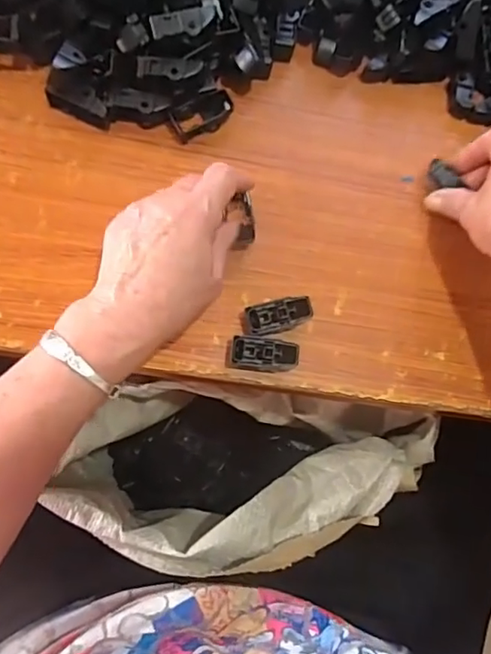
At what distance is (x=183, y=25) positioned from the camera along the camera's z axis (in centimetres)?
42.0

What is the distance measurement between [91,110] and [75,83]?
0.084 ft

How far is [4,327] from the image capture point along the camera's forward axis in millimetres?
412

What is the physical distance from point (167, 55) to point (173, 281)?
8.25 inches

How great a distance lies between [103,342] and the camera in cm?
32.8

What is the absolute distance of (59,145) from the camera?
1.470ft

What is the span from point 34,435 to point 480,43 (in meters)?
0.463

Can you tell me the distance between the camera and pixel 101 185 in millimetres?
447

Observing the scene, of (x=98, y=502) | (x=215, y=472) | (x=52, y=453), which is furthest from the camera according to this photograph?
(x=215, y=472)

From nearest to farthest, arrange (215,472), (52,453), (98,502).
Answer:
(52,453)
(98,502)
(215,472)

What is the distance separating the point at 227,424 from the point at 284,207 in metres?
0.296

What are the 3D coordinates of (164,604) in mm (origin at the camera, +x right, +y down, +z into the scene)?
(-61, 212, 415)

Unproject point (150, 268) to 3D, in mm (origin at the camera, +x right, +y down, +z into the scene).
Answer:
(-58, -34, 345)

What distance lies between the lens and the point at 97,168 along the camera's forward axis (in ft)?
1.473

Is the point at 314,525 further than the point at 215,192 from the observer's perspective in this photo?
Yes

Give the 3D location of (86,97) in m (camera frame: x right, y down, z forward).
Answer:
(-0.120, -0.172, 0.436)

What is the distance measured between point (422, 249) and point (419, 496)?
0.258 meters

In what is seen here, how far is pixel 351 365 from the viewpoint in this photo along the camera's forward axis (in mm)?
432

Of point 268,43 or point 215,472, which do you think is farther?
point 215,472

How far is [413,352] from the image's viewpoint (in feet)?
1.438

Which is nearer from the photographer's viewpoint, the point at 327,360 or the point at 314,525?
the point at 327,360

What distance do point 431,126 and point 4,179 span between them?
1.170ft

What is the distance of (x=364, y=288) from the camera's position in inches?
17.50
